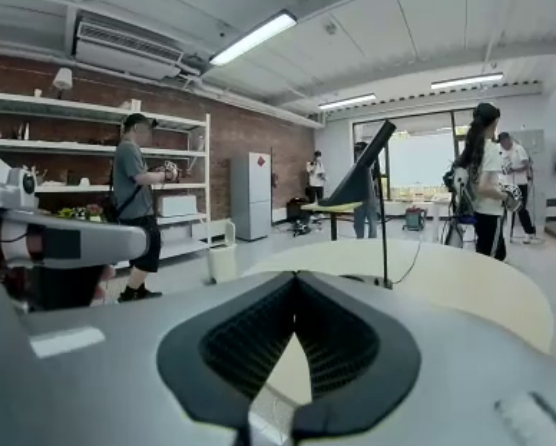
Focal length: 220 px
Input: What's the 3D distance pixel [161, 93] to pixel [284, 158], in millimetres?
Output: about 2659 millimetres
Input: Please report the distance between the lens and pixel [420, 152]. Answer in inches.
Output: about 152.5 inches
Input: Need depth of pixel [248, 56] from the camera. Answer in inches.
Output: about 89.0 inches
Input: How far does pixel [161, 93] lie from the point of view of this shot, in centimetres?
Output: about 245.6 centimetres
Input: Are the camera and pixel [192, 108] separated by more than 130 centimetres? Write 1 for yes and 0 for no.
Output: 1
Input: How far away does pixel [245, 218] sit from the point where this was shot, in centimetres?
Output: about 330.9 centimetres
